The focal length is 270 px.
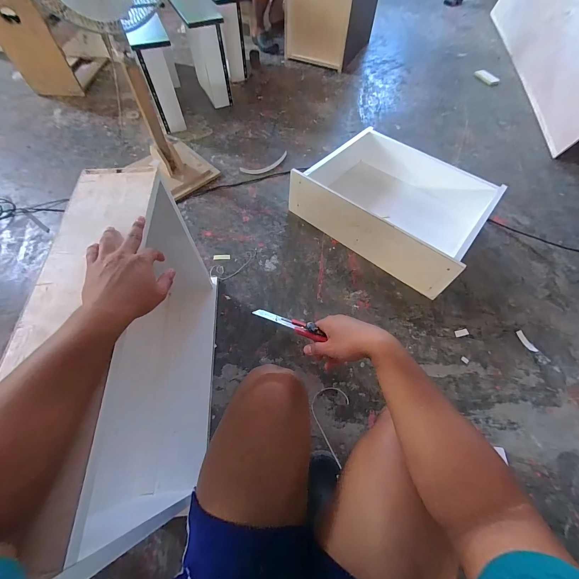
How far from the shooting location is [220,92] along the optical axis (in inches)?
58.06

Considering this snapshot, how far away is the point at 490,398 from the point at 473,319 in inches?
10.27

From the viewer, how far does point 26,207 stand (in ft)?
3.698

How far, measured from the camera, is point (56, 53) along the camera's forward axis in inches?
55.32

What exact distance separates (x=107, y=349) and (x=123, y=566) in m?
0.633

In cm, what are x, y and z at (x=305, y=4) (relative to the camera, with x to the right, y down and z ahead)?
(9.8, -169.2, 158.5)

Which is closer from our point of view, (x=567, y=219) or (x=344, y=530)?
(x=344, y=530)

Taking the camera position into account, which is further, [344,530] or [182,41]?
[182,41]

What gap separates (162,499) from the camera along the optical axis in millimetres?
652

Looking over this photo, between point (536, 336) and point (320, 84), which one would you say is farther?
point (320, 84)

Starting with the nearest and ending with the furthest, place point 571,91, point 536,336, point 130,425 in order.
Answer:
point 130,425
point 536,336
point 571,91

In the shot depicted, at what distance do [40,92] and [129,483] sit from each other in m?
2.072

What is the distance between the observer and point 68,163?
1.285 metres

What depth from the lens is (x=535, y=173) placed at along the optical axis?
1362mm

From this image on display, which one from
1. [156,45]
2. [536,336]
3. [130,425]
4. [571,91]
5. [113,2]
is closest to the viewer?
[130,425]

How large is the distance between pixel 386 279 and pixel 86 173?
2.958 feet

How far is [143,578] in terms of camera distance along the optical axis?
1.955 feet

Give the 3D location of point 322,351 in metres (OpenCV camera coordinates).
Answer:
(0.054, 0.101, 0.439)

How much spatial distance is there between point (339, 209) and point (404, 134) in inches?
34.49

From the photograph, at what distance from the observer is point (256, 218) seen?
1133 mm

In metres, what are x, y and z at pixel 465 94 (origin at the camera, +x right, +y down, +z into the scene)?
(1.129, -1.252, 1.720)

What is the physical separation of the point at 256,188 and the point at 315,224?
358 mm

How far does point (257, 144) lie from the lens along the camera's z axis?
4.500ft
